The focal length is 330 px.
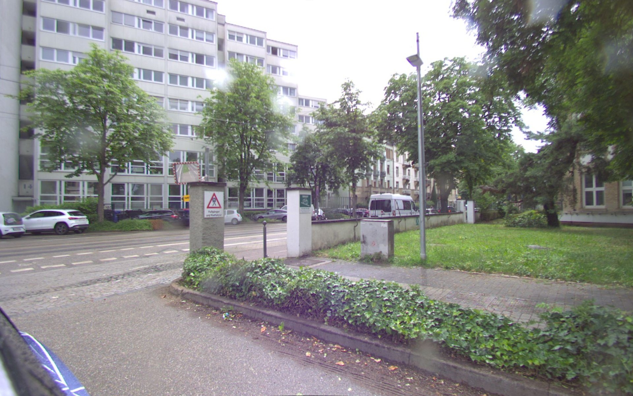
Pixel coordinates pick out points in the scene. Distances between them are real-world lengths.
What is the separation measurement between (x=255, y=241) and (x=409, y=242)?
26.3ft

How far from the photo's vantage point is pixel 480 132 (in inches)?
1076

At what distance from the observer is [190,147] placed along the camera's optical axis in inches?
1494

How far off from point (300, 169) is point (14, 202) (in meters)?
28.0

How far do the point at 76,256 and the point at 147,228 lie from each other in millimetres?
13071

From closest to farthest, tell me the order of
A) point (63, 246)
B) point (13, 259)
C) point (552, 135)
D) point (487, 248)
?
point (487, 248) < point (13, 259) < point (63, 246) < point (552, 135)

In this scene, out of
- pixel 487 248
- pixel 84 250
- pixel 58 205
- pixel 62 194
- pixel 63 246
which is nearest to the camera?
pixel 487 248

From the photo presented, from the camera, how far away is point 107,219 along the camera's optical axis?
29.2 meters

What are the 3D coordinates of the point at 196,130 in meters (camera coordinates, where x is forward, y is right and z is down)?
(33.79, -11.86, -6.65)

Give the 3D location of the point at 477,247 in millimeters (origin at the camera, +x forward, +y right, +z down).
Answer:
(9264, 4670, 1390)

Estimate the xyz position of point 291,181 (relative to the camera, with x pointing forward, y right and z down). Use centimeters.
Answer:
(4252, -264, -191)

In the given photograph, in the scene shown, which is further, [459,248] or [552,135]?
[552,135]

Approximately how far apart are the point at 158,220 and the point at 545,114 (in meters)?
24.3

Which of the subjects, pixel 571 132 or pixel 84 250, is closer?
pixel 84 250

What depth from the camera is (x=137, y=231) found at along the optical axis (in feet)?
75.7

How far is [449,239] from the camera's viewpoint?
12032mm

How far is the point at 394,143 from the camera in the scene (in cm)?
3470

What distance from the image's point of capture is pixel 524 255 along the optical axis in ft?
25.9

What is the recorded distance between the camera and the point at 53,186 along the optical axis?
3500 centimetres

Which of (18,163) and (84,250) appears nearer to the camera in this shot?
(84,250)

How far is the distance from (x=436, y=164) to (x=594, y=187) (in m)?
10.1

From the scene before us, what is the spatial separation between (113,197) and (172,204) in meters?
5.82

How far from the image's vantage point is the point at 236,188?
4401cm
